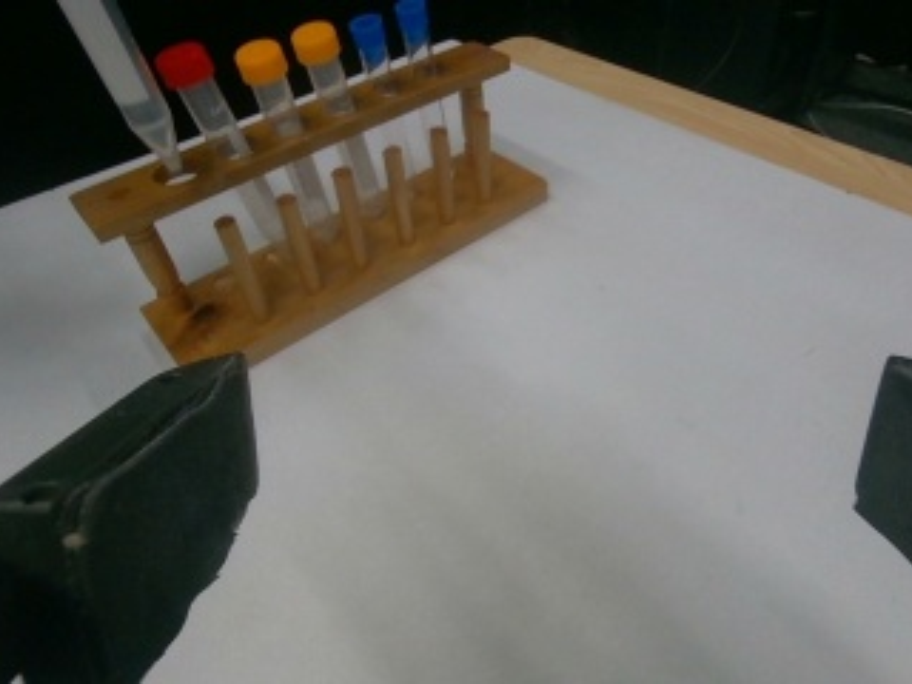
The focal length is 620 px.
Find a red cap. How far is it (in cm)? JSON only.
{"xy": [183, 64], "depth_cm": 25.9}
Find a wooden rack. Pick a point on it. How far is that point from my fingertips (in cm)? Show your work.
Where the fingertips would meet: at (541, 377), depth ≈ 11.2 cm
Wooden rack: at (294, 283), depth ≈ 33.4 cm
Forward = object depth - fingertip depth = 33.4 - 11.2 = 22.2 cm
Right of the fingertips ≈ -11.5 cm
Down from the fingertips ≈ -3.8 cm
Total distance = √(forward² + right² + down²) = √(22.2² + (-11.5)² + (-3.8)²) = 25.3 cm
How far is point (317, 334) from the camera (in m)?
0.325
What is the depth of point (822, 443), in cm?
26.5
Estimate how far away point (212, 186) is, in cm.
28.1
